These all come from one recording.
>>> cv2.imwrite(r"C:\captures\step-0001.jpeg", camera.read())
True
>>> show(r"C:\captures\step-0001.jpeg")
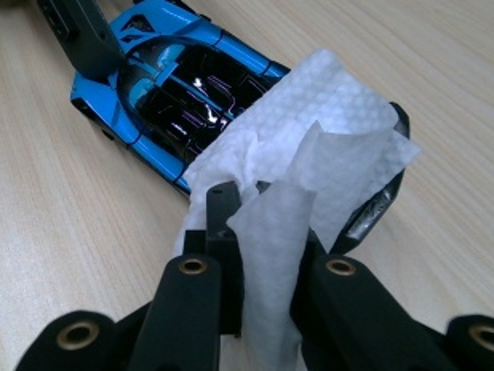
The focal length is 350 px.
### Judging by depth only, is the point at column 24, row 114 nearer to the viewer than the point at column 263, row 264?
No.

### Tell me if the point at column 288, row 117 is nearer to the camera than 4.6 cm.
No.

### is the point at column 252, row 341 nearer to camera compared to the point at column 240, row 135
Yes.

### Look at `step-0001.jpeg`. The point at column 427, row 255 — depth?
15.3 cm.

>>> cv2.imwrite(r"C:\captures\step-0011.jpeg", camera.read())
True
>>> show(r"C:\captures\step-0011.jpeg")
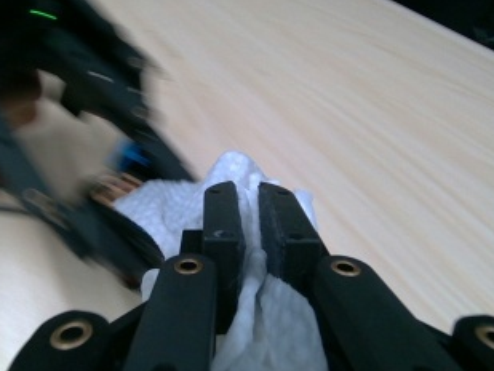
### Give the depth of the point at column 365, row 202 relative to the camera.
22.6 cm.

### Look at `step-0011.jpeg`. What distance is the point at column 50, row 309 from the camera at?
15.2 cm.

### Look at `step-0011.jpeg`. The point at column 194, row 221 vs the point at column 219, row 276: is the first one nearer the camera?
No.

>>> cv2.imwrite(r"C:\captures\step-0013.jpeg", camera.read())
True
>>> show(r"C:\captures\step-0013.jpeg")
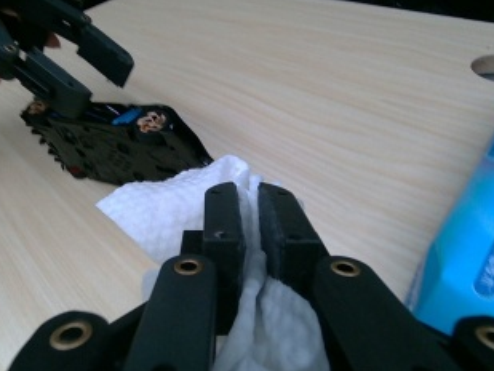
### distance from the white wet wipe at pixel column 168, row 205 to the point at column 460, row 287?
9.9 cm.

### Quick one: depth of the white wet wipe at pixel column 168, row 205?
9.9 cm.

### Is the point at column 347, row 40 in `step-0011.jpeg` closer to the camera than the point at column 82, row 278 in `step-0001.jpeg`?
No.

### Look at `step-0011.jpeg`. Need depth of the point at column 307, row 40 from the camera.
35.9 cm.

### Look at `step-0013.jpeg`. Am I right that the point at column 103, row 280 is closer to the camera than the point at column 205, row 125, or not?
Yes.

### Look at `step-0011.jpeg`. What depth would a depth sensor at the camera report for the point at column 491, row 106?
32.3 cm.

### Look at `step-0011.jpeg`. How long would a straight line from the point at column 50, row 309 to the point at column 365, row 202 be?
18.6 cm.

